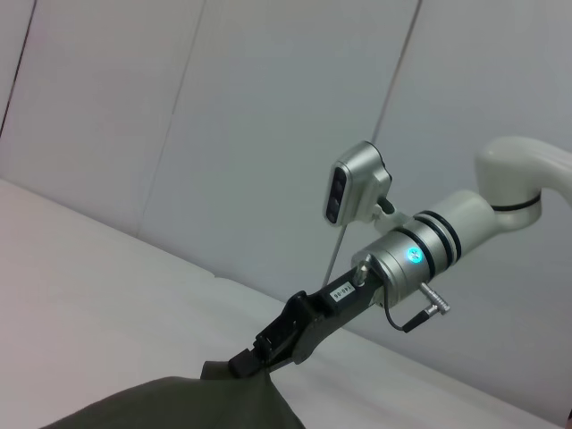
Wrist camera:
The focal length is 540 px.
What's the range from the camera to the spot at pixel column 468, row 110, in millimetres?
779 millimetres

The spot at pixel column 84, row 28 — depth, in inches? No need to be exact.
39 inches

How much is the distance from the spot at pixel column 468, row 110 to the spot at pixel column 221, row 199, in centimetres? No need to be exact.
41 centimetres

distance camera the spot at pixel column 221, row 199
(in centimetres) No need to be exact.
92 centimetres

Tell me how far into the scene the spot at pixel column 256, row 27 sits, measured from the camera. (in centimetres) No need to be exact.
89 centimetres

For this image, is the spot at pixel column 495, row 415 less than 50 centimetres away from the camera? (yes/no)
No

